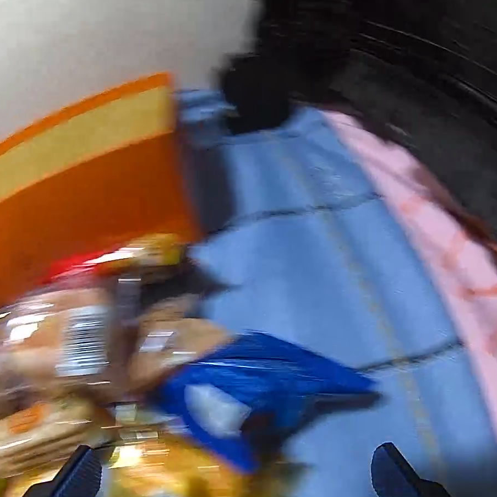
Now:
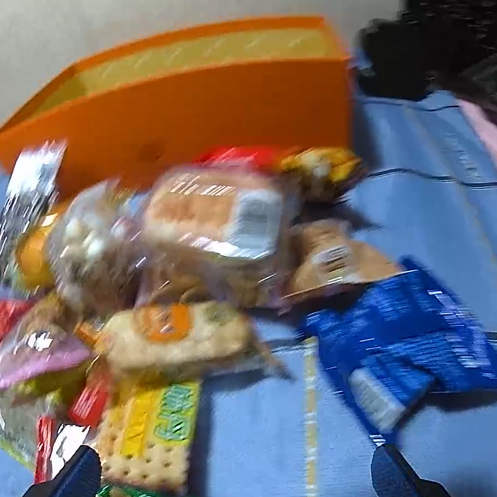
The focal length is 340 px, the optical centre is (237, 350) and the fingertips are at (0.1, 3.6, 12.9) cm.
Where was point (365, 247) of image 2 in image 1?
[197, 323]
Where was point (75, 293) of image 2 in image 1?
out of view
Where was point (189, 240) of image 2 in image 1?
[40, 366]
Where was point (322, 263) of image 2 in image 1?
[157, 351]
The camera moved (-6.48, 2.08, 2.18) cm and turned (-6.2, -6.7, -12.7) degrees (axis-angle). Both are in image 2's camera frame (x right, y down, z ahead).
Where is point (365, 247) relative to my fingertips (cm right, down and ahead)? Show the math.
In image 1: (197, 323)
Lens distortion: too large to triangulate
Estimated depth ≈ 17.3 cm
Right of the camera ≈ 7.1 cm
Down from the camera ≈ -5.7 cm
Offset = (right, down, depth) - fingertips = (7.1, -5.7, 17.3) - (0.1, 3.6, 12.9) = (7.0, -9.3, 4.4) cm
Between the fingers? no
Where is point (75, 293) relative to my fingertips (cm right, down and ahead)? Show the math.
In image 1: out of view, so can't triangulate
Estimated depth ≈ 18.0 cm
Right of the camera ≈ -9.4 cm
Down from the camera ≈ -3.3 cm
Offset = (right, down, depth) - fingertips = (-9.4, -3.3, 18.0) - (0.1, 3.6, 12.9) = (-9.5, -6.9, 5.1) cm
Between the fingers? no
